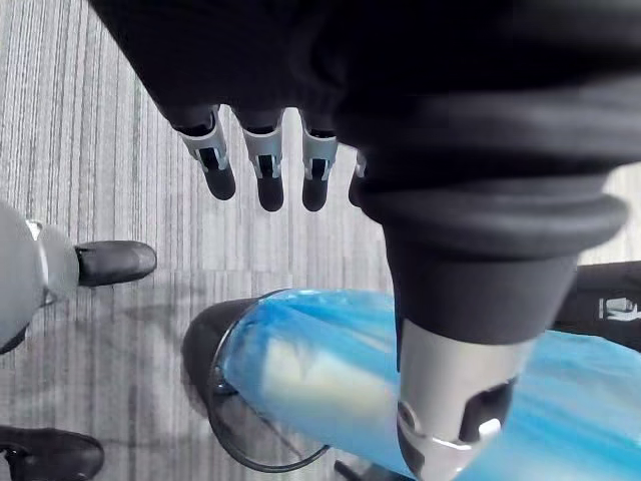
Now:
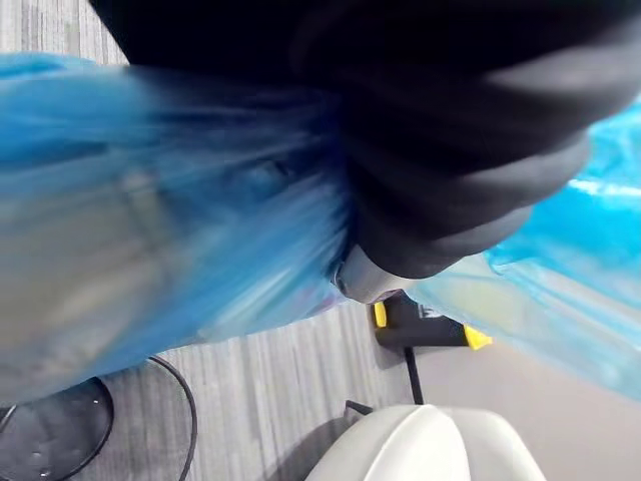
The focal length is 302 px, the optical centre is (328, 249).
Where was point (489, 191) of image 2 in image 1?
moved
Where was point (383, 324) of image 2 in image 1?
hidden
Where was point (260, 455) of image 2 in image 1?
hidden
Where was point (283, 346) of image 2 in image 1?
hidden
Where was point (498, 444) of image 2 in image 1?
out of view
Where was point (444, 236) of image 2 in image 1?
on the gripper
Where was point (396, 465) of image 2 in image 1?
out of view
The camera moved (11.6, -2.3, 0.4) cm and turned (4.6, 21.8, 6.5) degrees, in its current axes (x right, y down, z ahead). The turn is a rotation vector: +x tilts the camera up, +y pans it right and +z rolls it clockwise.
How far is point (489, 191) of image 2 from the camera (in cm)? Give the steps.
Match in image 1: it moved, so can't triangulate
Depth: about 6.2 cm
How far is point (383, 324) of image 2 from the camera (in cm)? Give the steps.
Match in image 1: hidden, so can't triangulate
Depth: about 139.1 cm
